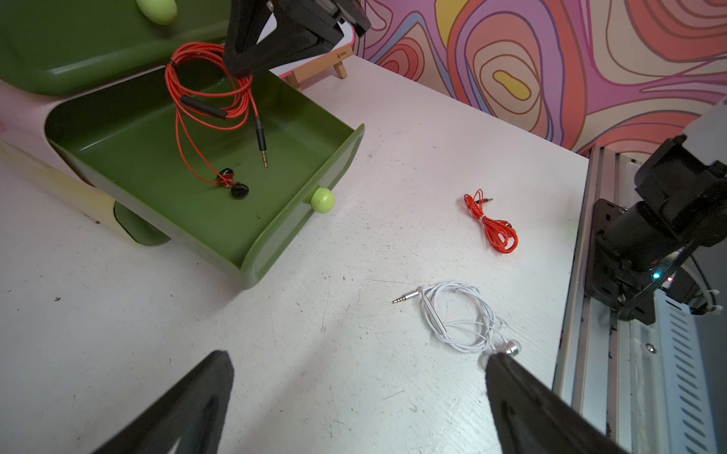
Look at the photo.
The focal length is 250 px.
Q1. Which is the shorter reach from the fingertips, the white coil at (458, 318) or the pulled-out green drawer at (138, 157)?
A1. Of the pulled-out green drawer at (138, 157) and the white coil at (458, 318), the fingertips are closer to the white coil.

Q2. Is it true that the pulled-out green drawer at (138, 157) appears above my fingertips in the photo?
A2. Yes.

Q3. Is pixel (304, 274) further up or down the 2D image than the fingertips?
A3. In the 2D image, pixel (304, 274) appears further up.

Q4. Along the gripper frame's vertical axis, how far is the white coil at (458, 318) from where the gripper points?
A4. For the arm to point straight at the white coil at (458, 318), its up/down shift in the end effector's frame is 11.9 cm down.

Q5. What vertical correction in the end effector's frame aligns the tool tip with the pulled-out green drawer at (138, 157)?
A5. The gripper's vertical error to the pulled-out green drawer at (138, 157), expressed in its own frame, is 3.4 cm up.

